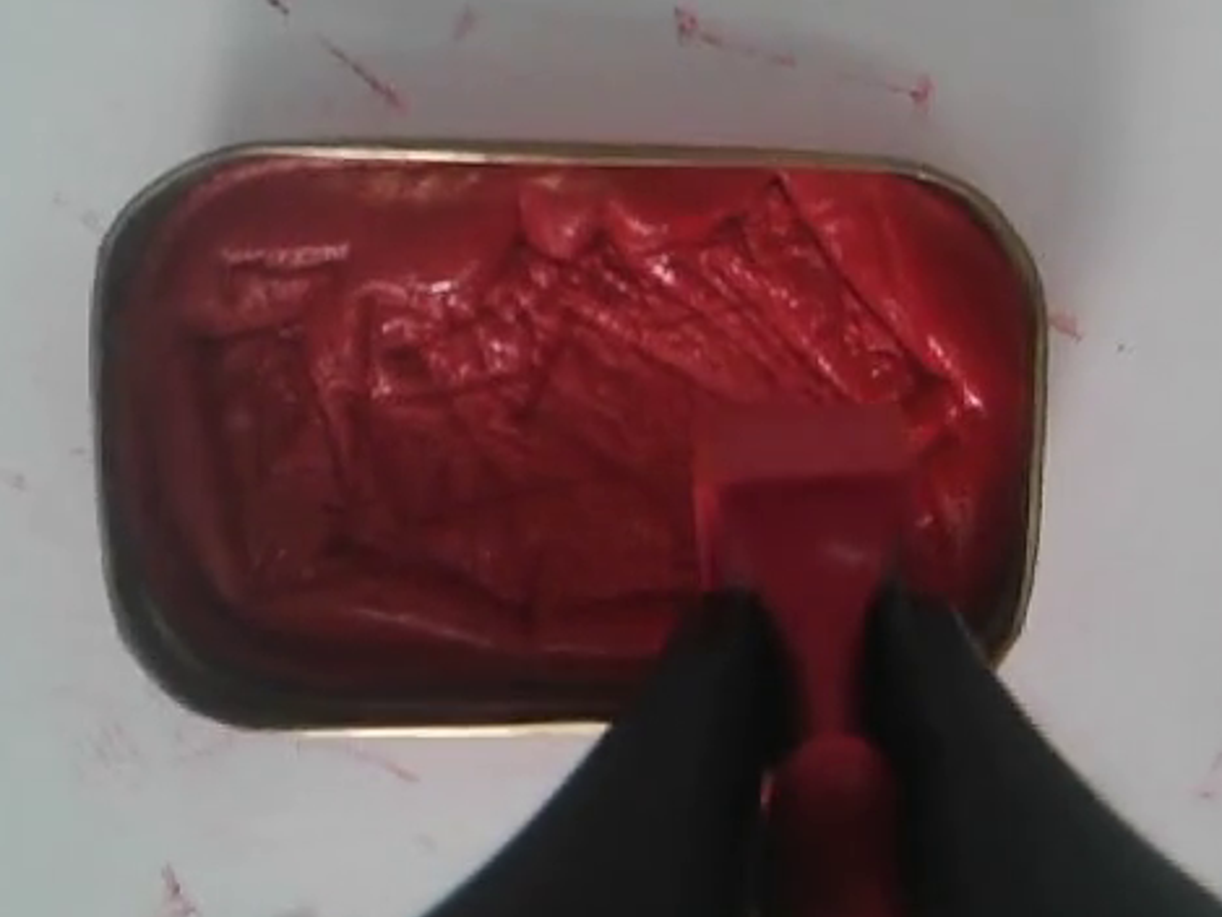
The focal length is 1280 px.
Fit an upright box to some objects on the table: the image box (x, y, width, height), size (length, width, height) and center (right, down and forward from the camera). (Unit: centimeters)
rectangular metal tray: [91, 141, 956, 594], [14.2, 8.8, 2.1], [-0.3, -0.3, 20.1] cm

